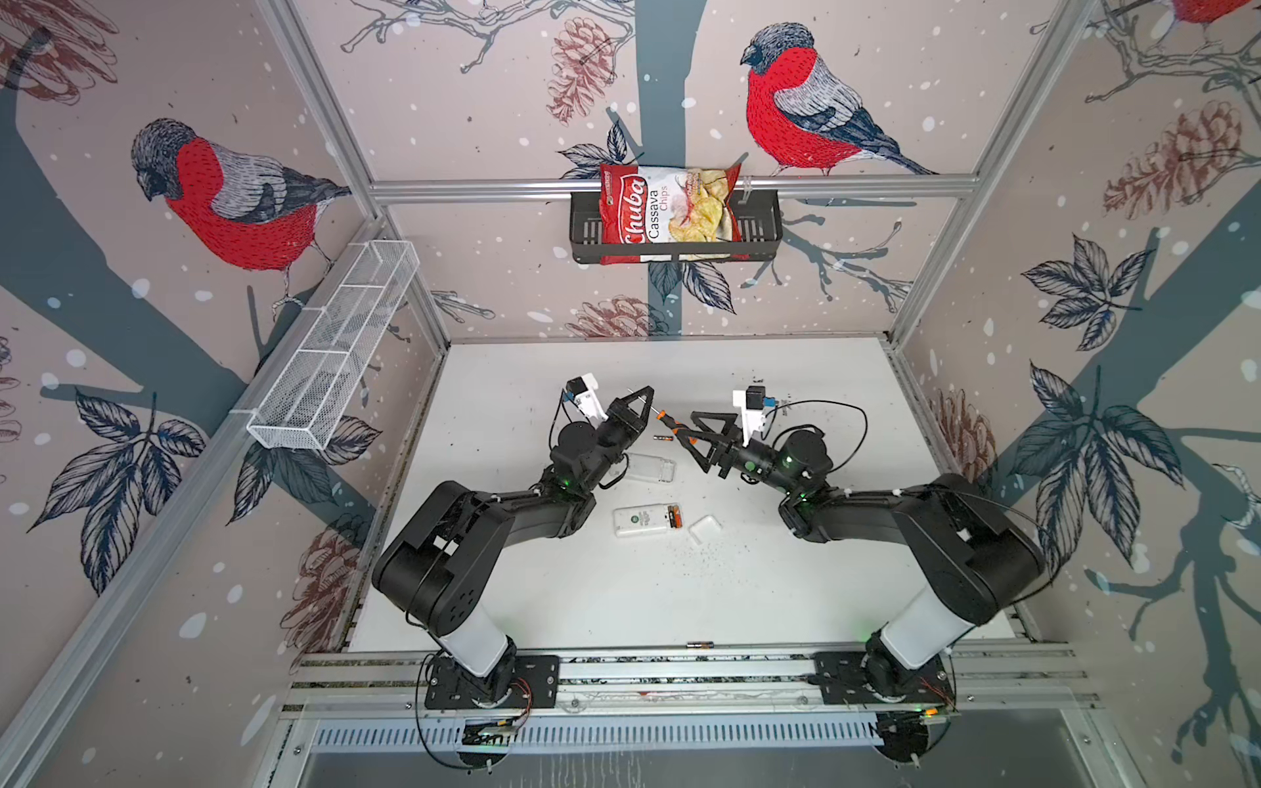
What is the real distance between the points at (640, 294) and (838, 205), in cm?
48.1
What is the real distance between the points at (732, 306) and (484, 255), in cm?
61.5
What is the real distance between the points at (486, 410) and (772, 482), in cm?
67.1
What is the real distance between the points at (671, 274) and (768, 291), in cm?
24.7
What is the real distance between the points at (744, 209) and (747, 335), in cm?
40.0
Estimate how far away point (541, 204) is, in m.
1.01
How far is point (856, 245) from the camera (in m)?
1.09
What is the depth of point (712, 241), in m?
0.89
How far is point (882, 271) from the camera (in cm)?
113.2
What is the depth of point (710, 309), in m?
1.23
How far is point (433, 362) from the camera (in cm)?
126.1
